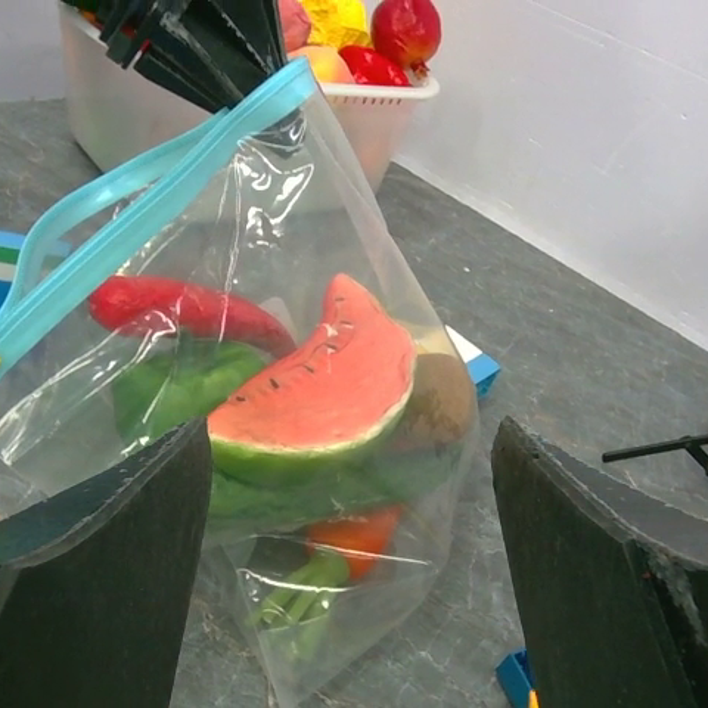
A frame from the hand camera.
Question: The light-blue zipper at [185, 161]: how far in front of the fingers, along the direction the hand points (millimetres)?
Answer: 113 mm.

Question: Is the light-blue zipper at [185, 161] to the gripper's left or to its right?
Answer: Left.

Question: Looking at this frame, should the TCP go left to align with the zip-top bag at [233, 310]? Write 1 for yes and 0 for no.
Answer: 1

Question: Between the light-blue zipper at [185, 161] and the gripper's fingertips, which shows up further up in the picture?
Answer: The light-blue zipper at [185, 161].

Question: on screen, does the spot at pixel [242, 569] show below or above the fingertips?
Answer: Below.

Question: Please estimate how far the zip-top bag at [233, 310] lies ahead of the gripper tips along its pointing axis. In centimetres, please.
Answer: 11.1 cm.

